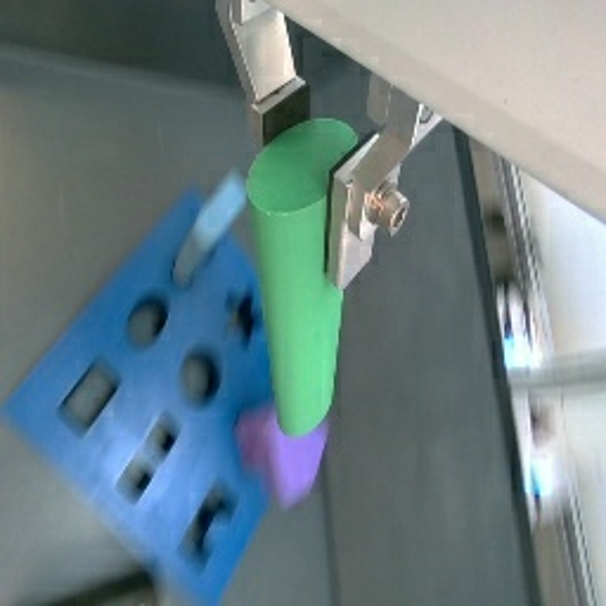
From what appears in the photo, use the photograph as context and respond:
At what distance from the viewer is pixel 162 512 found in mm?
337

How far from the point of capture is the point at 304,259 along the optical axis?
0.439 feet

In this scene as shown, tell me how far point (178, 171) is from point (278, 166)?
354mm

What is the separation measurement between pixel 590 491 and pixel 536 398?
352 mm

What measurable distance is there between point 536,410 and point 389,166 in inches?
20.61

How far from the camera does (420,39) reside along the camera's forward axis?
0.074 meters

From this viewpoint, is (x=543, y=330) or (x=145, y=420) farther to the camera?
(x=543, y=330)

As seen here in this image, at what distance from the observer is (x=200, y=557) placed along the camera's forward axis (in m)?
0.354

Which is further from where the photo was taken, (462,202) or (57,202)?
(462,202)

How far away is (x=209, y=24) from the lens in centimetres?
41.5

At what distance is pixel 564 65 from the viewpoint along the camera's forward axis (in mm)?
61

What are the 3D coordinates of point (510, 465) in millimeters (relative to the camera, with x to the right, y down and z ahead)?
(233, 133, 398)

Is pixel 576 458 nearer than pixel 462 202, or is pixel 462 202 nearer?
pixel 462 202

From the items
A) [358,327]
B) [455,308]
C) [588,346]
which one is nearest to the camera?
[455,308]

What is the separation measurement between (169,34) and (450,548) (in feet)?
1.753

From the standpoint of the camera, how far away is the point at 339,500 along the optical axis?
0.459 m

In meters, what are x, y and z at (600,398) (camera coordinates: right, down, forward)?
(0.375, 0.089, 0.451)

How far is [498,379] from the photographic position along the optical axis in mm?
405

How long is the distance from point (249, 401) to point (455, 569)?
267mm

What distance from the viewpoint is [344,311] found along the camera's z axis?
18.74 inches

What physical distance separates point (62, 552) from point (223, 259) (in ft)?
0.848

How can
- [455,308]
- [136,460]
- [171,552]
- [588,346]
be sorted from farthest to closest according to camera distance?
[588,346] → [455,308] → [136,460] → [171,552]

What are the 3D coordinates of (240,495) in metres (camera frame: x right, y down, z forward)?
(-0.057, 0.147, 0.373)
